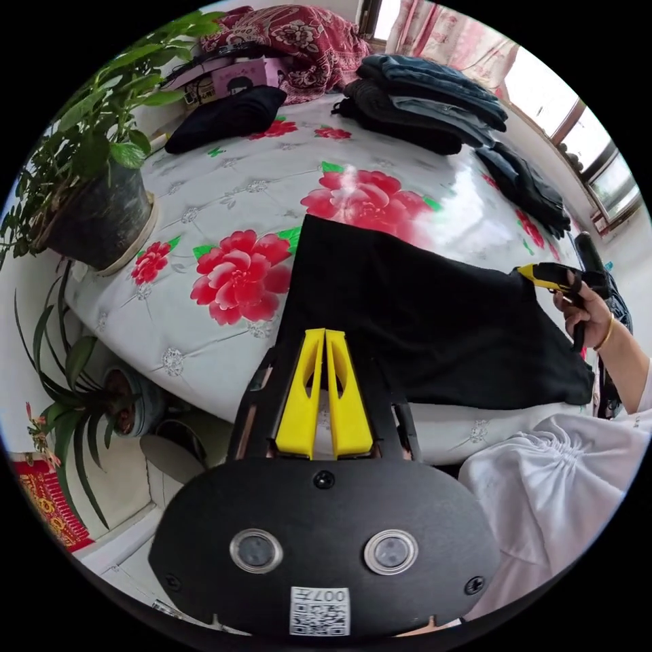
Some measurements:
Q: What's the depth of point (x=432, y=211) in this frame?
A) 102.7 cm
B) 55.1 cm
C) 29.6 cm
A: C
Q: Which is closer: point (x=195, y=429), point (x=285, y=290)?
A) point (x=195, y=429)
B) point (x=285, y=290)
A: B
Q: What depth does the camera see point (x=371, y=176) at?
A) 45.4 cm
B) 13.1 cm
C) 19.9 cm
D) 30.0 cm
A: D
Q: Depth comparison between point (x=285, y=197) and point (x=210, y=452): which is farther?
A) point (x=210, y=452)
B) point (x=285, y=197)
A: A
